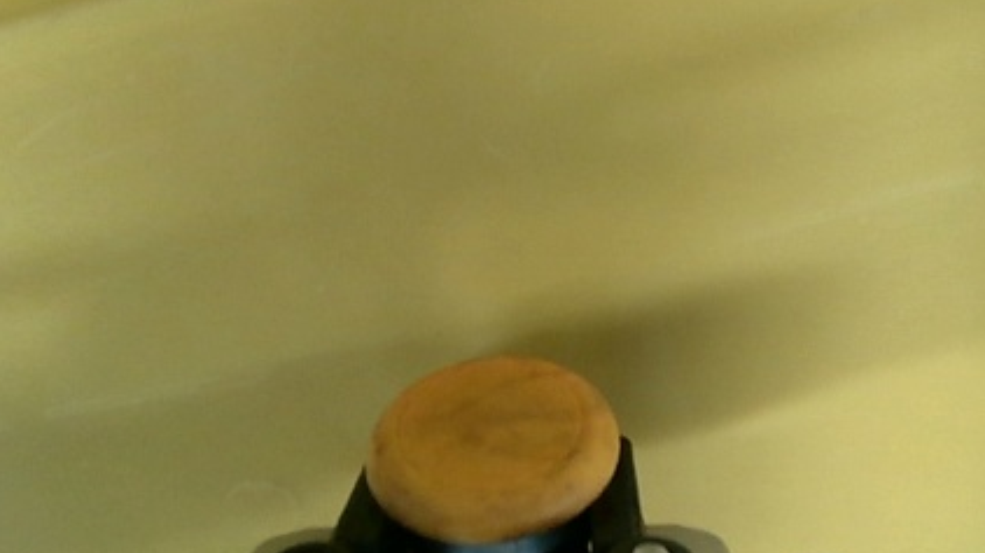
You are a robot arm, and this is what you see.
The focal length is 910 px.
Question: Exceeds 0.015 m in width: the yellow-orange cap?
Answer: Yes

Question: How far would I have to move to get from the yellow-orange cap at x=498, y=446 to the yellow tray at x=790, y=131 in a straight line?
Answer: 0.07 m

